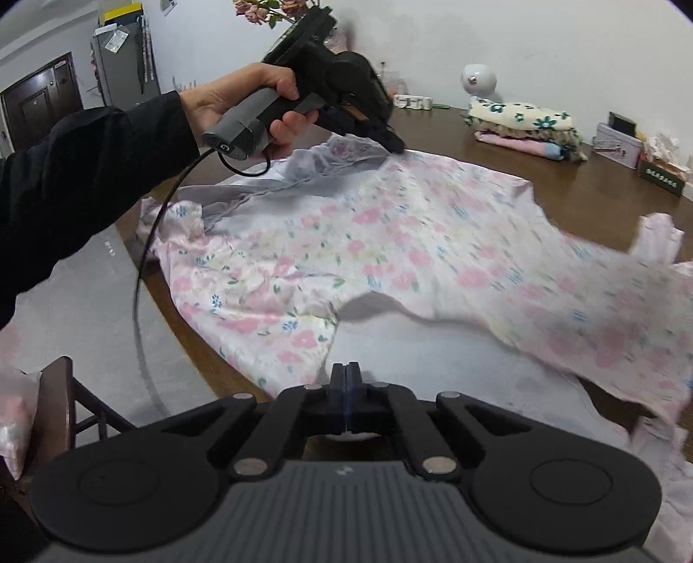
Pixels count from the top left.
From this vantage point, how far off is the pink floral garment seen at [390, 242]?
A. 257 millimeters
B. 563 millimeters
A. 257 millimeters
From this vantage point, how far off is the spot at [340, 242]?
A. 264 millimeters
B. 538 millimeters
A. 264 millimeters
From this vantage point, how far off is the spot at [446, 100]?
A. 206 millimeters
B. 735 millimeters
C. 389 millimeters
B. 735 millimeters
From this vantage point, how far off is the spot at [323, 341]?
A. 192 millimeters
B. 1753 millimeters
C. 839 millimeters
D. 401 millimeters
A. 192 millimeters
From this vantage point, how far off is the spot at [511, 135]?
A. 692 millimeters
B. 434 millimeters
B. 434 millimeters
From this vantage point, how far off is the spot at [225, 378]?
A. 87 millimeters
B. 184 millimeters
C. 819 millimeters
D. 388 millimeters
B. 184 millimeters
